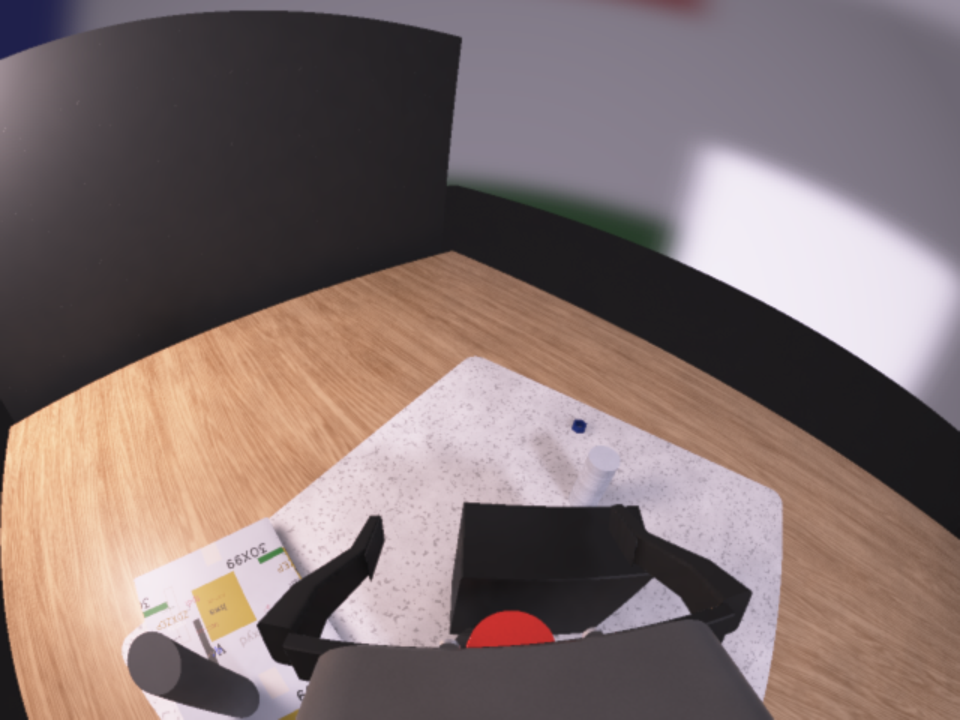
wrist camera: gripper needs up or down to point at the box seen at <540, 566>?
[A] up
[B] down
[B] down
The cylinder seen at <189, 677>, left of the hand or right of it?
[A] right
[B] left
[B] left
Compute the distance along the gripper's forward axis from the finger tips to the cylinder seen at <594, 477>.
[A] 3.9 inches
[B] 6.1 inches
[A] 3.9 inches
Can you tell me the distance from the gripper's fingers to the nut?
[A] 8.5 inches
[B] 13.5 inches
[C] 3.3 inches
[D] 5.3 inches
[A] 8.5 inches
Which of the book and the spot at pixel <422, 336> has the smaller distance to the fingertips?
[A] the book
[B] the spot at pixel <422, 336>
[A] the book
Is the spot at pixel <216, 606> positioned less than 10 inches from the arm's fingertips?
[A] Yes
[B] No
[A] Yes
